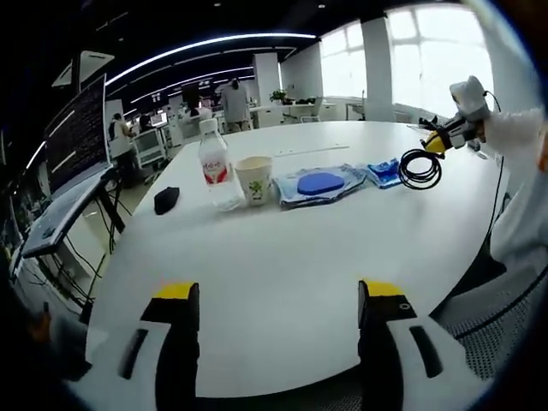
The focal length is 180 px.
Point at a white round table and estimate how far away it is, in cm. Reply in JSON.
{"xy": [282, 265], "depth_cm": 23.2}
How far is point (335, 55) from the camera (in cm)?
301.4
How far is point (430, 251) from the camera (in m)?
0.205
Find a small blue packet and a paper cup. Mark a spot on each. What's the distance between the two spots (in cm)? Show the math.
Small blue packet: at (383, 171), depth ≈ 39.8 cm
Paper cup: at (255, 180), depth ≈ 31.8 cm
Difference in the image plane ≈ 30.7 cm
Depth difference = 39.8 - 31.8 = 8.0 cm
Straight-line distance = √(difference in the image plane² + depth difference²) = √(30.7² + 8.0²) = 31.7 cm
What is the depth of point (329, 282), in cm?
20.2
